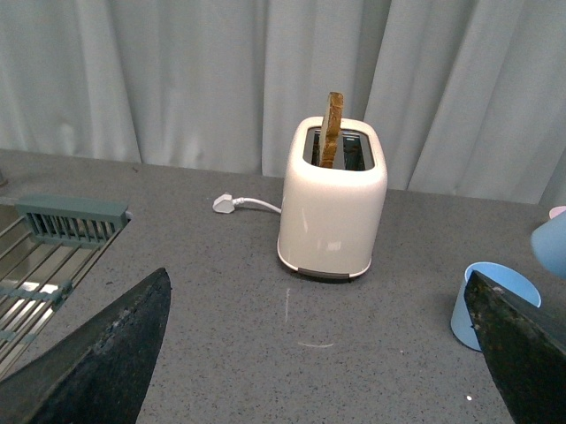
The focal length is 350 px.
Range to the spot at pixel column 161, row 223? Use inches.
23.6in.

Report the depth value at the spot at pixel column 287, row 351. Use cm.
40.2cm.

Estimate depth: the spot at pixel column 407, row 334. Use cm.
42.9cm.

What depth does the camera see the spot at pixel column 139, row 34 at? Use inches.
25.2in.

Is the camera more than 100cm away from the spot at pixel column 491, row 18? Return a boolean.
False

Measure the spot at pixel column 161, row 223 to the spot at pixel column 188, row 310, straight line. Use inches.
8.2in.

